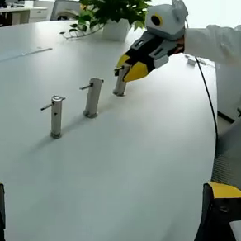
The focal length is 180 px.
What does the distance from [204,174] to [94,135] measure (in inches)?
7.43

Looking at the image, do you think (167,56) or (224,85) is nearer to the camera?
(167,56)

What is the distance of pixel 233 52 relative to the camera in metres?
0.328

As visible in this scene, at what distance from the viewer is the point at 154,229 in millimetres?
168

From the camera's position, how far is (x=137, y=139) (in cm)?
28.4

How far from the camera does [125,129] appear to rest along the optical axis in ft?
0.968

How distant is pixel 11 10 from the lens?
220.9cm

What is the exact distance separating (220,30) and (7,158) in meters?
0.482

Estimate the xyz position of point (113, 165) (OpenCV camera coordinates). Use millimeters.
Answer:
(-9, 60, 230)

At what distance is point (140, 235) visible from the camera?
158 millimetres

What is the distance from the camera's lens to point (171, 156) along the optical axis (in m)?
0.269

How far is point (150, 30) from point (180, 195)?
317 millimetres

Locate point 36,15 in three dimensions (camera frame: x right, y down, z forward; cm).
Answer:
(-150.9, -193.0, 249.8)

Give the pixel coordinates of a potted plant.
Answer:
(115,4)

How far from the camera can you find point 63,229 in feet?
0.472

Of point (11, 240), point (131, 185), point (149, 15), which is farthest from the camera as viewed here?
point (149, 15)

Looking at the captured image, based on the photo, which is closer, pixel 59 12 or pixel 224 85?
pixel 59 12

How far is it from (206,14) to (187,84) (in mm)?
2039
